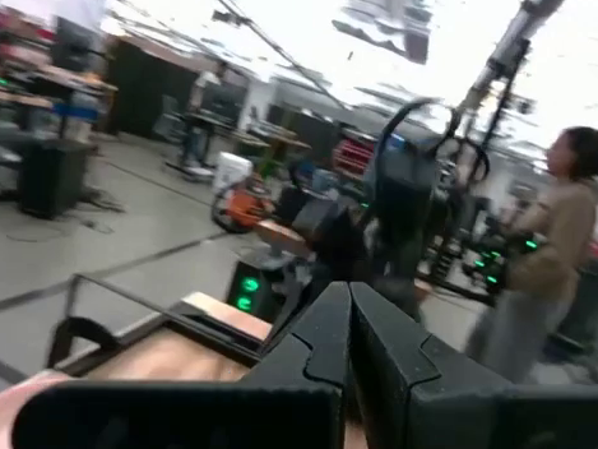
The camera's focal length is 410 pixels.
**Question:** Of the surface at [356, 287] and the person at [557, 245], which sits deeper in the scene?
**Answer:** The person at [557, 245].

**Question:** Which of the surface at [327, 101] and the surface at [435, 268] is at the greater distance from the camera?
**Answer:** The surface at [327, 101].

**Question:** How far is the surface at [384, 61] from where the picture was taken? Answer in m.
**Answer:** 5.20 metres.

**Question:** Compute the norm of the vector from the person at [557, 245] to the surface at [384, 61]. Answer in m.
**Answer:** 4.20 metres.

